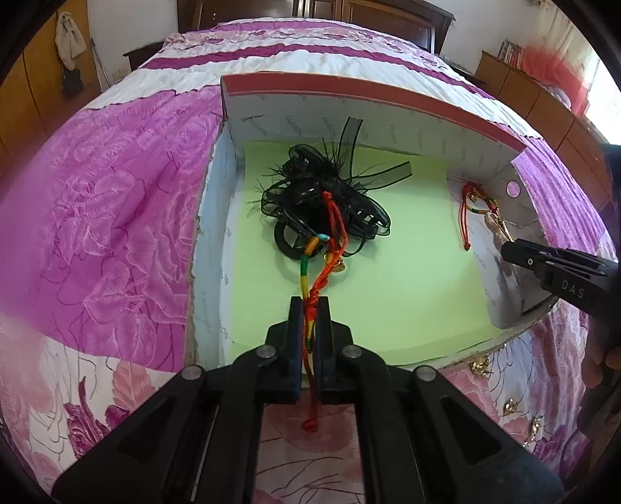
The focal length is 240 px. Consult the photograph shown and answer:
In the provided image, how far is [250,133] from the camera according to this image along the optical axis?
16.2 centimetres

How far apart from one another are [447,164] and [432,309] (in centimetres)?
14.8

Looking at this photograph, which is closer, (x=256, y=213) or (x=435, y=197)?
(x=256, y=213)

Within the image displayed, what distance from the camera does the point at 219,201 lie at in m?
0.143

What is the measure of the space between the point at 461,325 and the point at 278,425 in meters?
0.138

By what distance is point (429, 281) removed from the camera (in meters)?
0.155

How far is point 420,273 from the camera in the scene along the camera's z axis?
158mm

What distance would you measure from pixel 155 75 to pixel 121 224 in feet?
1.860

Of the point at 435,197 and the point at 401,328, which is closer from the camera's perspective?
the point at 401,328

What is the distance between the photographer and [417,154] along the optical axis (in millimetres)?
191

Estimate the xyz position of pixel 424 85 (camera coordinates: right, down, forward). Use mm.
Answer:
(295, -410, 445)

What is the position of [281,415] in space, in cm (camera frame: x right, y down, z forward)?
(-1.4, 8.9, 10.3)

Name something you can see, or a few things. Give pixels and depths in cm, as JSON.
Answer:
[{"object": "green foam", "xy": [388, 279], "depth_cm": 15.4}, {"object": "black feathery hair accessory", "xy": [311, 190], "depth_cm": 13.2}, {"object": "open cardboard box", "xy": [349, 91], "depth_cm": 13.6}]

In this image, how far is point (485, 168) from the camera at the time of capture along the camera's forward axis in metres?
0.193

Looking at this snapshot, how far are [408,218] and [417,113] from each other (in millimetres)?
86

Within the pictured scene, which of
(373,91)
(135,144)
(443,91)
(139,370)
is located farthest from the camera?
(443,91)

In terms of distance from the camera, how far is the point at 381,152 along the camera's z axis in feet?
0.621

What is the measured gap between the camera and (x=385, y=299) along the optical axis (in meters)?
0.146
